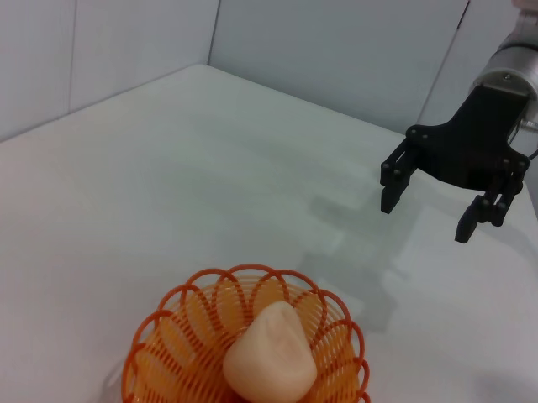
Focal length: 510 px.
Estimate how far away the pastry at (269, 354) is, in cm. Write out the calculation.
True size ≈ 5.0 cm
Endpoints: (244, 333), (310, 388)
Apparent size = √((310 − 244)² + (388 − 333)²) = 86 px
Distance = focal length × true size / apparent size = 510 × 5.0 / 86 = 29.7 cm
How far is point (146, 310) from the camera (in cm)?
37.2
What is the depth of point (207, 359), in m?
0.323
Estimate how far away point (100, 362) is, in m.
0.324
